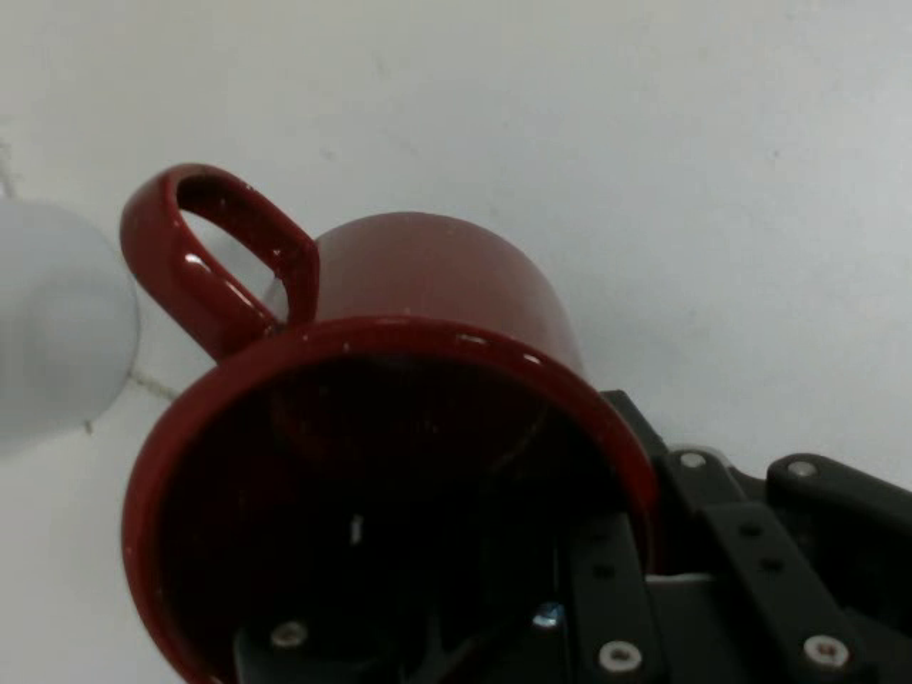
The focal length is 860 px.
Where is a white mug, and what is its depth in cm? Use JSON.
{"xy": [67, 298], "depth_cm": 25.4}
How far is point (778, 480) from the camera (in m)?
0.144
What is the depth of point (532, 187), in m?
0.248
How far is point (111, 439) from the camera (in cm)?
27.7
